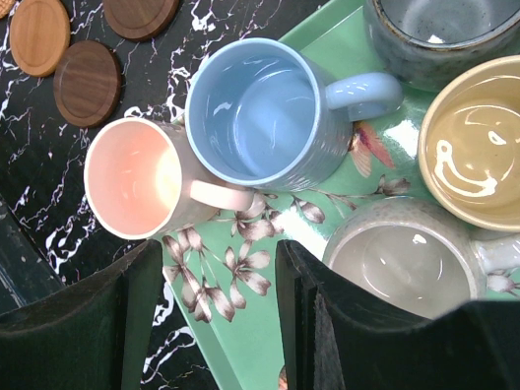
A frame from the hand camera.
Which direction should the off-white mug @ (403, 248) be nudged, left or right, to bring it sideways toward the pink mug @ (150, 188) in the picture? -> left
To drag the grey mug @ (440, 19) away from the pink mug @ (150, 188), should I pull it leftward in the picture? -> no
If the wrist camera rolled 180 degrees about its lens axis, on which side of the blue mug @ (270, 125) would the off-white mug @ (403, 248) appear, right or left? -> left
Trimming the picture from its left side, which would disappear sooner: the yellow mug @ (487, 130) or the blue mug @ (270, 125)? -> the blue mug
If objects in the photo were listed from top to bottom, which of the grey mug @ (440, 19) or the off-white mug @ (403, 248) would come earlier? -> the grey mug
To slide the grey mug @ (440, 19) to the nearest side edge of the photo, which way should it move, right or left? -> right
